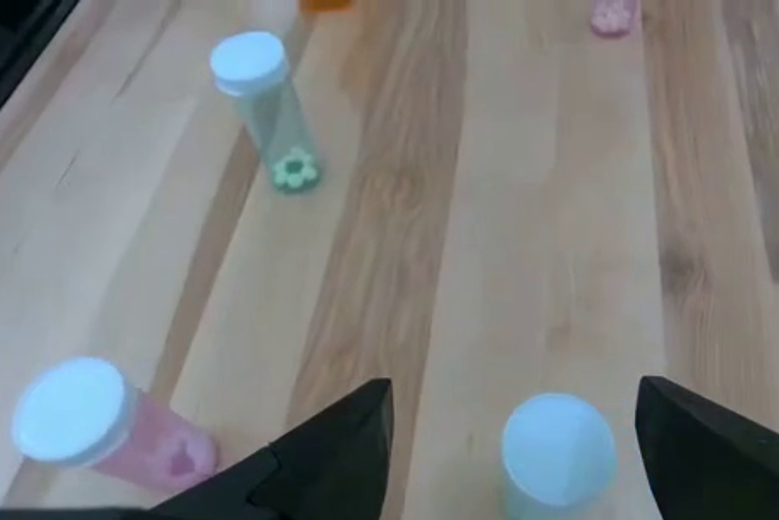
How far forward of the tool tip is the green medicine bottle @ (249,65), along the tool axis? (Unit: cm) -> 11.3 centimeters
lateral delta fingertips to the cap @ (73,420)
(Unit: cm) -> 10.5 centimeters to the left
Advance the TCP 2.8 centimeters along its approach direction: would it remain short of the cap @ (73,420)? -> no
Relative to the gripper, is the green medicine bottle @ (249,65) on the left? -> yes
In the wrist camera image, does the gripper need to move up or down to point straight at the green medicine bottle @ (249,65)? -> up
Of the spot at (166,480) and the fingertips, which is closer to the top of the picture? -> the fingertips
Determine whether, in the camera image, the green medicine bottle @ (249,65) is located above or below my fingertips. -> above
